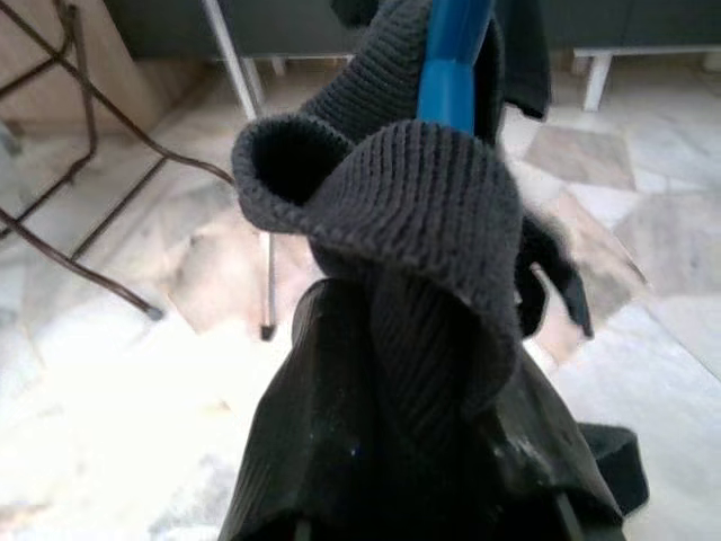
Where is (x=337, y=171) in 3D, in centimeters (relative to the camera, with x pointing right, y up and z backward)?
(-0.4, 1.5, -7.0)

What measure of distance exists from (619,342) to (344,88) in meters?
0.93

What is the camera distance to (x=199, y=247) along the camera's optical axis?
1.17 meters

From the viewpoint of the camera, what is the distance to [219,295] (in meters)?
1.05

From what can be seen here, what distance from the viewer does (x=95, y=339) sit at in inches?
39.73

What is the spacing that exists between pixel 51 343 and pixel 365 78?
117.9 cm

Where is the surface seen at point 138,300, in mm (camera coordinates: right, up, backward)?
(-500, -65, -997)

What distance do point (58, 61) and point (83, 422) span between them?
0.79 metres

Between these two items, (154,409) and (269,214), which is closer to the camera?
(269,214)

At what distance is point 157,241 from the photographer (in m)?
1.20

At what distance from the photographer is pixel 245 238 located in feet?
3.85

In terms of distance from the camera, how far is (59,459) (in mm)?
840

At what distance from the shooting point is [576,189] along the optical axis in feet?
3.79

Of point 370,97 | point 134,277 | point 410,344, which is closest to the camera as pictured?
point 410,344

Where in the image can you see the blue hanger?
[453, 63]

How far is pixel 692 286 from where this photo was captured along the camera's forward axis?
927 mm

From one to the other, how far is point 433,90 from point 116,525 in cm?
91.5

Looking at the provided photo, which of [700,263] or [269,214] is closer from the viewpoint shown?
[269,214]
